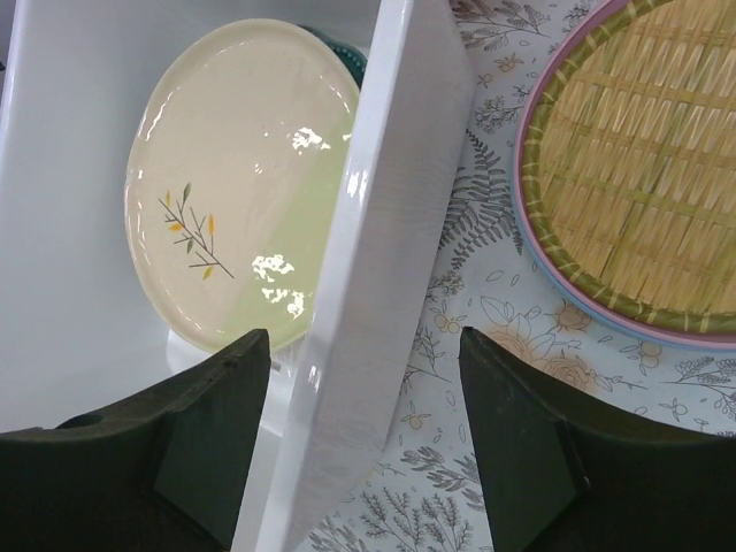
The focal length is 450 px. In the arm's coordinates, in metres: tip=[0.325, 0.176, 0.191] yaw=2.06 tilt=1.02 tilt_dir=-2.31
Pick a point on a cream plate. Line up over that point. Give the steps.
Cream plate: pixel (238, 152)
Going straight down, the gripper lands at: (449, 329)
Error right in the image ≈ -0.136 m
Error up in the image ≈ 0.110 m
Image right, in the arm's axes = (cos(yaw), sin(yaw)) = (cos(2.06), sin(2.06)) = (-0.470, 0.883)
Image up, in the arm's axes = (-sin(yaw), cos(yaw)) = (-0.883, -0.470)
Move = error right * image right + error up * image up = -0.136 * (-0.470, 0.883) + 0.110 * (-0.883, -0.470) = (-0.033, -0.172) m
Goal = tip + move = (0.325, 0.176) + (-0.033, -0.172) = (0.292, 0.004) m
Length of the move = sqrt((-0.033)^2 + (-0.172)^2) = 0.175 m
Lined up to begin with (within 0.02 m)? 0.175 >= 0.02, so no
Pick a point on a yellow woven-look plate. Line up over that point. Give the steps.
Yellow woven-look plate: pixel (629, 163)
Going straight down, the gripper lands at: (449, 329)
Error right in the image ≈ 0.084 m
Error up in the image ≈ 0.091 m
Image right, in the arm's axes = (cos(yaw), sin(yaw)) = (cos(2.06), sin(2.06)) = (-0.470, 0.883)
Image up, in the arm's axes = (-sin(yaw), cos(yaw)) = (-0.883, -0.470)
Move = error right * image right + error up * image up = 0.084 * (-0.470, 0.883) + 0.091 * (-0.883, -0.470) = (-0.120, 0.031) m
Goal = tip + move = (0.325, 0.176) + (-0.120, 0.031) = (0.205, 0.207) m
Length of the move = sqrt((-0.120)^2 + 0.031^2) = 0.124 m
Lined up to begin with (within 0.02 m)? 0.124 >= 0.02, so no
